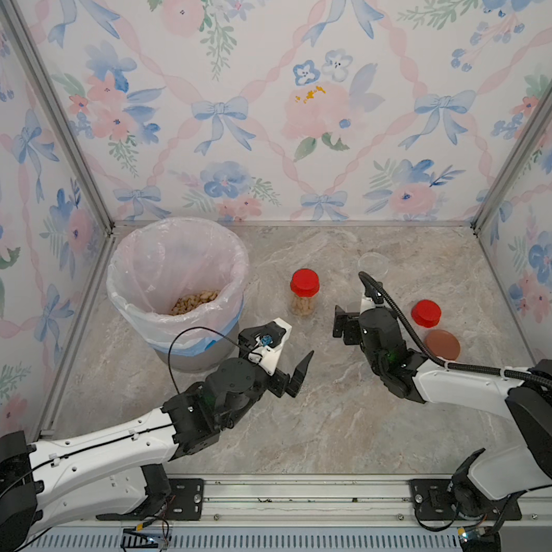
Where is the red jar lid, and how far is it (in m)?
(426, 313), 1.013 m
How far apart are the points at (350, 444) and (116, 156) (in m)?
0.944
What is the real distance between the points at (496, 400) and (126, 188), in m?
1.059
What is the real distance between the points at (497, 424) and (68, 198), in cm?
119.2
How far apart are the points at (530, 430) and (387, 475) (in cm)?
41.5
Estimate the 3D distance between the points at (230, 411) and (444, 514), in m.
0.489
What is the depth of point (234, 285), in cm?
74.1
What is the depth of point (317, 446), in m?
0.824
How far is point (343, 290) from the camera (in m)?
1.085
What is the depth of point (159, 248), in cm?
87.0
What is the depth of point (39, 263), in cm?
91.0
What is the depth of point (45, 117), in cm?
94.1
